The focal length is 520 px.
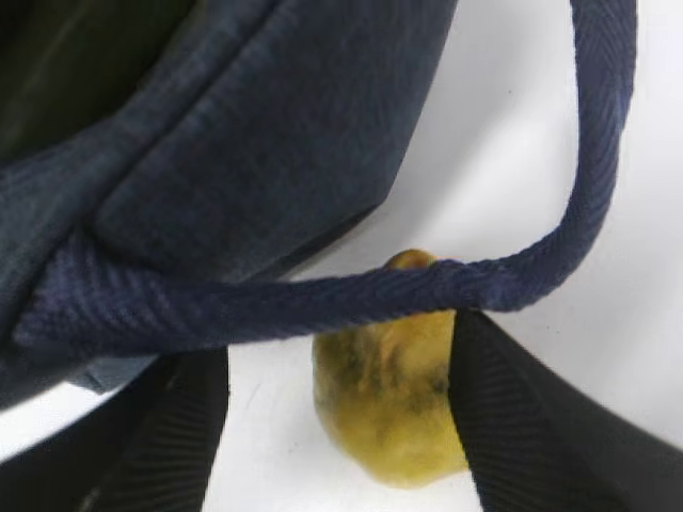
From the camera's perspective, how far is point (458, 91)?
276 millimetres

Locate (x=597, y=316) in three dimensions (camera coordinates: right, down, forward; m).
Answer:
(0.106, 0.033, 0.221)

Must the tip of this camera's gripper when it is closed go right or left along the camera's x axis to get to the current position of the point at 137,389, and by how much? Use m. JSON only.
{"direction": "left", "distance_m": 0.032}

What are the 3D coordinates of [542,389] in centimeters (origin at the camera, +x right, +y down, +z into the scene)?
(3.2, 2.5, 8.5)

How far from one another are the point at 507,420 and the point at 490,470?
0.60 inches

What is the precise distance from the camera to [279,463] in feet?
0.72

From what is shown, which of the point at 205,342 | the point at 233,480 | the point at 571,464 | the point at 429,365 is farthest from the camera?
the point at 233,480

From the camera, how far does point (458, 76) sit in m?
0.28

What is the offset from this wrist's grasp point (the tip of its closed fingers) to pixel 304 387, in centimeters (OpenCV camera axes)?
(-1.6, 4.0, 10.7)

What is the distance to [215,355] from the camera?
106mm

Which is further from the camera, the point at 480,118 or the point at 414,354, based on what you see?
the point at 480,118

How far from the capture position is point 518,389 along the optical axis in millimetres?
85

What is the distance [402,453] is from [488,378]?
7.2 cm

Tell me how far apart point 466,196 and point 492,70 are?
7.6 cm

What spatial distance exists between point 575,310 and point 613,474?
0.571ft

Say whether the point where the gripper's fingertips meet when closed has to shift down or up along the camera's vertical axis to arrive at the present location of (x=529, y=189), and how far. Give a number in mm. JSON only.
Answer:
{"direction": "up", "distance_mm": 48}

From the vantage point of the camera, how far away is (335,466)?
0.21m

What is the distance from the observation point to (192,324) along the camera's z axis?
0.299 feet

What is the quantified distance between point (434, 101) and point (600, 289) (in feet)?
0.40

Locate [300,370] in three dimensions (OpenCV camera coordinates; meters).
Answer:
(-0.019, 0.059, 0.232)

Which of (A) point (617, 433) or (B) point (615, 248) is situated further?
(B) point (615, 248)

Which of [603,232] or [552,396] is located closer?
[552,396]

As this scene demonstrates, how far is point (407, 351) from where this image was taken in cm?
16.0

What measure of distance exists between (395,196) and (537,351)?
0.312ft

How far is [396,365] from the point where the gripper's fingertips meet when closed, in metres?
0.04

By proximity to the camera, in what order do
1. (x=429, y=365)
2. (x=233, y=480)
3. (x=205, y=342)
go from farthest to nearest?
(x=233, y=480), (x=429, y=365), (x=205, y=342)

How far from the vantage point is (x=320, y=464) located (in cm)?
21.6
